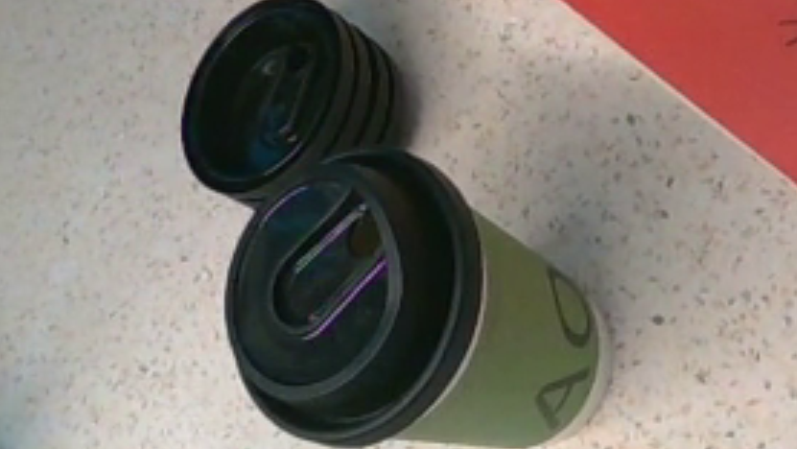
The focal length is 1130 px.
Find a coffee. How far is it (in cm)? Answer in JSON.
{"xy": [410, 306], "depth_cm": 30.0}
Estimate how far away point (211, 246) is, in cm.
54.6
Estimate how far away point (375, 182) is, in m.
0.320
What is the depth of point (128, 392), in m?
0.553
